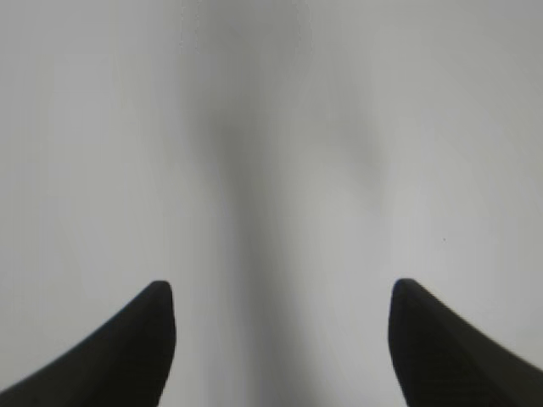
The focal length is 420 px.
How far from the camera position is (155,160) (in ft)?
0.99

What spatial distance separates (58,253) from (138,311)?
277 mm

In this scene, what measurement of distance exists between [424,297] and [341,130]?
0.588 feet

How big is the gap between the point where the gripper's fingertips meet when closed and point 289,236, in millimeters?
159

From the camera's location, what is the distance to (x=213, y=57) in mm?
288

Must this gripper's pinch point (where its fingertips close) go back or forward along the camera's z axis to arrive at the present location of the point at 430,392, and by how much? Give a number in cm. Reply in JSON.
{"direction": "back", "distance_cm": 2.6}

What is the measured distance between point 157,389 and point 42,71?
0.989ft

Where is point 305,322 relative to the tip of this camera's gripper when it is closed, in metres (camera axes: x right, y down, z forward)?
(0.019, 0.056, 0.161)

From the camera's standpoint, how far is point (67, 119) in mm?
322

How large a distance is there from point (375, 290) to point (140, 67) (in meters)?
0.23

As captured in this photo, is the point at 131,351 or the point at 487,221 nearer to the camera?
the point at 131,351

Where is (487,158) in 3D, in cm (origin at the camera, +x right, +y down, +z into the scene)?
(12.8, -2.0, 25.1)

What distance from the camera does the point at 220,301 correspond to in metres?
0.30

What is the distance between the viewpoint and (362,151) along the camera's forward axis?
269 millimetres

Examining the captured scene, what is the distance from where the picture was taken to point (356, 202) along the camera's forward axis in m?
0.27

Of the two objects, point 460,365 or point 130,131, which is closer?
point 460,365

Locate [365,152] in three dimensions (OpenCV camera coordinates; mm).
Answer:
(59, -26, 269)

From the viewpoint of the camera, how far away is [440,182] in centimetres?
25.9

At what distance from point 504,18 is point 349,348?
0.732 feet

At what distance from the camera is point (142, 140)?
305mm

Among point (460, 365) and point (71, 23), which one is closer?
point (460, 365)

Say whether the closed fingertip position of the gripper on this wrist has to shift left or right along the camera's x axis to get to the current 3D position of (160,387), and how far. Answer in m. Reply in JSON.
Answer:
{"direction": "left", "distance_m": 0.032}

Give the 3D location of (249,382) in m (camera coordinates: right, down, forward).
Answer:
(-0.017, 0.136, 0.297)

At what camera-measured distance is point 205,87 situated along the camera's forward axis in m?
0.29

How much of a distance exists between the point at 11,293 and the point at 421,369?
359mm
